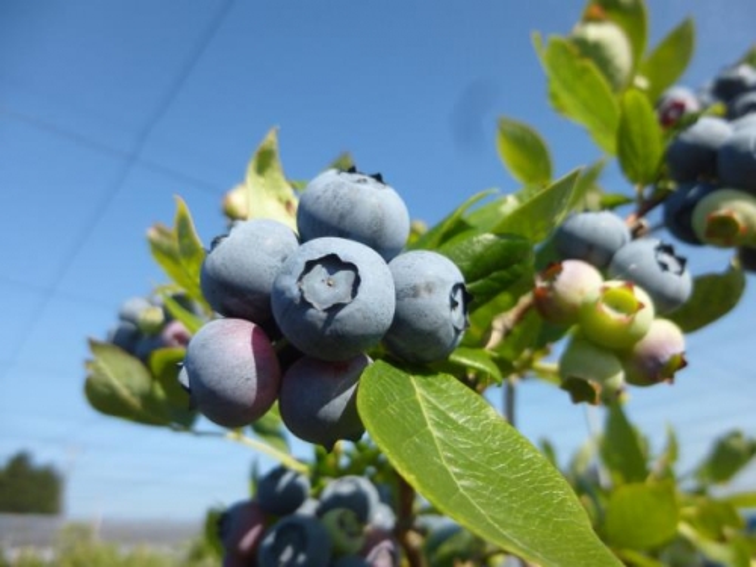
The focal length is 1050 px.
Query: Okay, and how long is the pink unripe berry near 655,356? Tell me briefly.
Result: About 0.012 meters.
Query: Compute the depth of the cluster of blueberries near 319,309 in camera coordinates. Tell me briefly.
Result: 0.137 meters, roughly.
Query: How wide is the blueberry near 333,298 where the fingers would close on it? Tell me briefly.
Result: 0.016 meters wide.
Query: Would a 0.015 meters slot accommodate the cluster of blueberries near 319,309 widthwise? Return a boolean.
Result: False
Query: Quick check: width of the unripe green berry near 617,315? Tell me briefly.
Result: About 0.012 meters across.
Query: Report the point-to-point distance between the unripe green berry near 617,315 and the pink unripe berry near 655,356. Tell me briefly.
Result: Roughly 0.010 meters in a straight line.
Query: Seen from the camera, which is farther off, the blueberry near 333,298 or the pink unripe berry near 655,356? Tell me briefly.
Result: The pink unripe berry is deeper.
